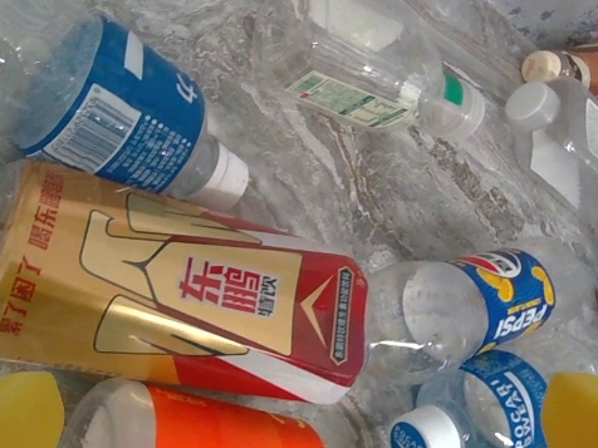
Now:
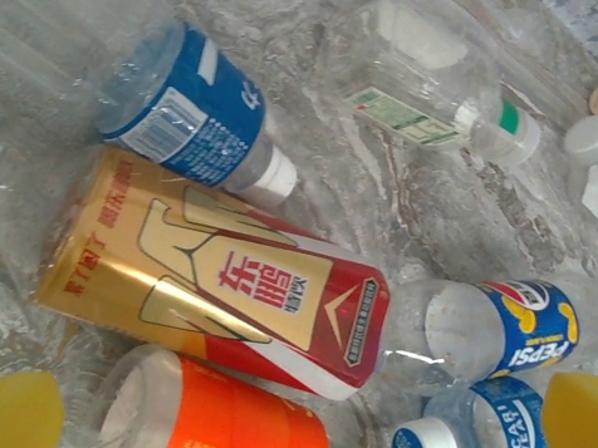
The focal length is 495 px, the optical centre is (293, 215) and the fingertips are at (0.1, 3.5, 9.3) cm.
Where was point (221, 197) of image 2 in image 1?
[169, 202]
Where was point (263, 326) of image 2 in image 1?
[237, 336]
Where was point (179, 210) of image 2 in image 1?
[123, 220]
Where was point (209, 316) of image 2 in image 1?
[175, 334]
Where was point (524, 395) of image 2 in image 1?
[514, 366]
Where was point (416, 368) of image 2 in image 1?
[403, 356]
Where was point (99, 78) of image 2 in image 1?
[9, 81]
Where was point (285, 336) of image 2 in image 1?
[263, 343]
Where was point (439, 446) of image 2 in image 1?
[439, 434]
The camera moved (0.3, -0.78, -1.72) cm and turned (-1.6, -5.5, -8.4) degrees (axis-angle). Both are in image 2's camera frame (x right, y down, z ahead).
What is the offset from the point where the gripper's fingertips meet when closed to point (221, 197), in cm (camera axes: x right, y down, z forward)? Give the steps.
Same point in image 1: (169, 202)
Lens distortion: small
Corrected for the turn = (169, 202) rotated by (1.6, 5.5, 8.4) degrees = (222, 174)
Parallax in y = 174 - 197 = -23 px
Pixels from centre = 174 - 215 = -41 px
Depth = (focal length * move down - pixels from centre * move ahead) / parallax = (495 * (-0.78) - (-41) * (-1.72)) / (-23) = (-386.1 - 70.52) / (-23) = -456.62 / (-23) = 19.9 cm
Right of the camera = (x - centre x) * depth / focal length = (221 - 293) * 19.9 / 495 = -2.9 cm
Down from the camera = (y - centre y) * depth / focal length = (197 - 215) * 19.9 / 495 = -0.7 cm
Offset = (right, down, depth) - fingertips = (-2.9, -0.7, 19.9) - (0.1, 3.5, 9.3) = (-3.0, -4.2, 10.6) cm
Is that point where the fingertips would close? no
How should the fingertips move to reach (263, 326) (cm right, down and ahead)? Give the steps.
Same point in image 1: (237, 336)
Lens distortion: small
Corrected for the turn = (237, 336) rotated by (1.6, 5.5, 8.4) degrees = (269, 315)
Parallax in y = 315 - 326 = -11 px
Pixels from centre = 315 - 215 = 100 px
Depth = (focal length * move down - pixels from centre * move ahead) / parallax = (495 * (-0.78) - 100 * (-1.72)) / (-11) = (-386.1 - (-172)) / (-11) = -214.1 / (-11) = 19.5 cm
Right of the camera = (x - centre x) * depth / focal length = (263 - 293) * 19.5 / 495 = -1.2 cm
Down from the camera = (y - centre y) * depth / focal length = (326 - 215) * 19.5 / 495 = 4.4 cm
Offset = (right, down, depth) - fingertips = (-1.2, 4.4, 19.5) - (0.1, 3.5, 9.3) = (-1.3, 0.9, 10.2) cm
Is that point where the fingertips would close? no
